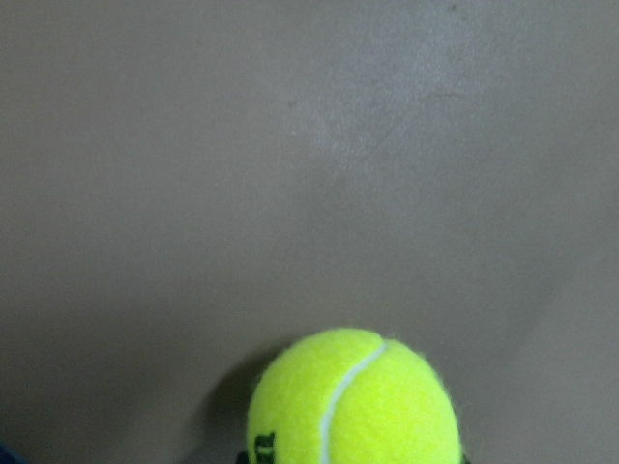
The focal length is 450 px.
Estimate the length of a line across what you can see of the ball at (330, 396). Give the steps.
Actual size: about 6.6 cm
Endpoints: (252, 396), (448, 396)
Apparent size = 448 - 252 = 196 px
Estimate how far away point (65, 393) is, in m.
0.17
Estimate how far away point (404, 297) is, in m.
0.20
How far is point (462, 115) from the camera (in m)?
0.20
